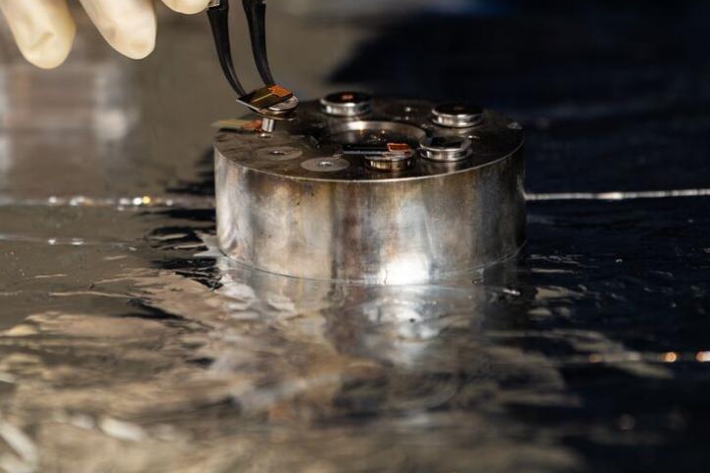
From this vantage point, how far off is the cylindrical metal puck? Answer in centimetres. Roughly 54.4 cm
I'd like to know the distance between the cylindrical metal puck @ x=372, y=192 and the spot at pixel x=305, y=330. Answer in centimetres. Roughly 4.0 cm
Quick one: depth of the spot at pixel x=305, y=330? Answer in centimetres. Roughly 53.0 cm
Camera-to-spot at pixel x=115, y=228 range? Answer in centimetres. Roughly 59.4 cm
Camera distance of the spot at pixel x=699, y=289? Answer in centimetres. Roughly 54.2 cm
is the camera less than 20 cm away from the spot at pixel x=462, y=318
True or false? False
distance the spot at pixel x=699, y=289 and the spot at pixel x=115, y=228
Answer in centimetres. Roughly 15.5 cm
